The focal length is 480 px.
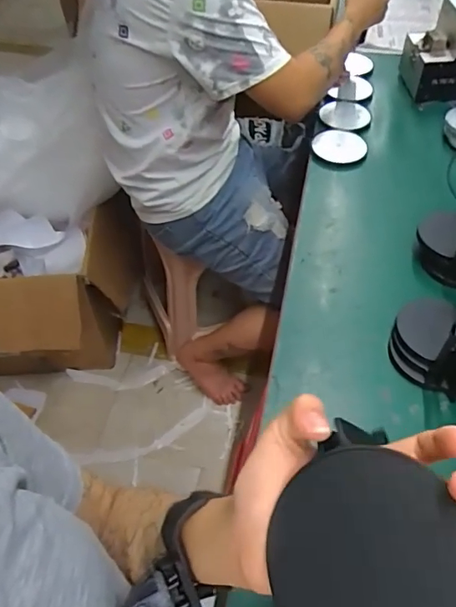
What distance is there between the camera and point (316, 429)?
0.248 meters

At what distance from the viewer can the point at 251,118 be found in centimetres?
119.6

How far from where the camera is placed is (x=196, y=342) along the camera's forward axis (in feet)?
4.268

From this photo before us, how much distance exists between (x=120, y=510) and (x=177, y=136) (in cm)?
69.8

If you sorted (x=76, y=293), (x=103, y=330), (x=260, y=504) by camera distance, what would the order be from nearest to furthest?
(x=260, y=504), (x=76, y=293), (x=103, y=330)

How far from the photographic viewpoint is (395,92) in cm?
98.6

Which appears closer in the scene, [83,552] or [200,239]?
[83,552]

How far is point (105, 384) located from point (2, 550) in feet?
3.784

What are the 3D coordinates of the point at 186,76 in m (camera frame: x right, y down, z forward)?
(-0.072, -0.398, 0.849)

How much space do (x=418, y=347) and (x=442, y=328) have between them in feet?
0.120

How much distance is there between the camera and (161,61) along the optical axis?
0.820m

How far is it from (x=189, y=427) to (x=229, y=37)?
0.940m

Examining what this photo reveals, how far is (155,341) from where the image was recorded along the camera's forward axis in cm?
147.4

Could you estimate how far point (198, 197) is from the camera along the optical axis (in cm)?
99.0

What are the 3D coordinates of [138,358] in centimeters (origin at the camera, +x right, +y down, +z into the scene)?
(-26.9, 16.7, 145.4)

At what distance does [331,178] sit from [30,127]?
31.53 inches

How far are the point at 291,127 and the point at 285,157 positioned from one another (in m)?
0.086

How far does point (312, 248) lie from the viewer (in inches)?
28.17

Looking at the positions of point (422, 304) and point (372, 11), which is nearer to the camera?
point (422, 304)

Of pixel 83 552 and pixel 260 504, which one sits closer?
pixel 260 504

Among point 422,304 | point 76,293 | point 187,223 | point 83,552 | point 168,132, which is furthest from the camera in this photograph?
point 76,293

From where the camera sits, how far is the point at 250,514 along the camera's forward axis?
263 millimetres

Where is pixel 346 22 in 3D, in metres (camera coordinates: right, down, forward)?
(0.218, -0.518, 0.893)
